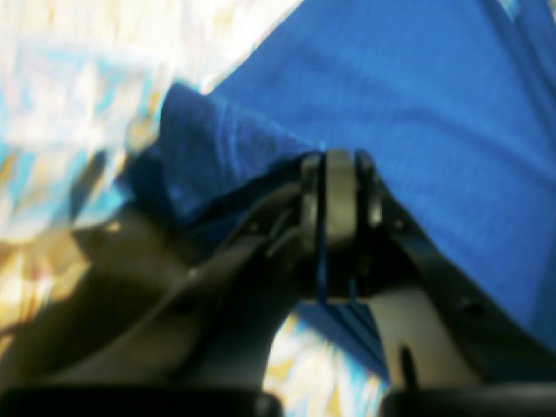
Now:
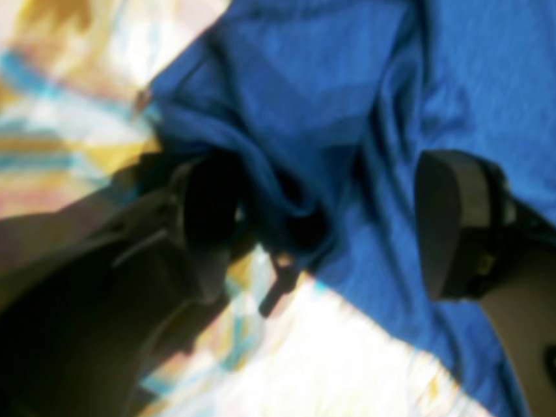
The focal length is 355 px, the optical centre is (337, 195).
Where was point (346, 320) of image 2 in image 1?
hidden
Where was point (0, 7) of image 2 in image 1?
[205, 23]
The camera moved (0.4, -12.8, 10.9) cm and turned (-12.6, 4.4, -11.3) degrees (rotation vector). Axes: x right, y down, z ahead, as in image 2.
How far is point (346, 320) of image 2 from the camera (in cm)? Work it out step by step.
In image 1: hidden, so can't triangulate
Estimated depth: about 15.6 cm
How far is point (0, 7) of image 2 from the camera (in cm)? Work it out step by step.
In image 1: (205, 23)
Lens distortion: too large to triangulate
Estimated depth: about 7.9 cm
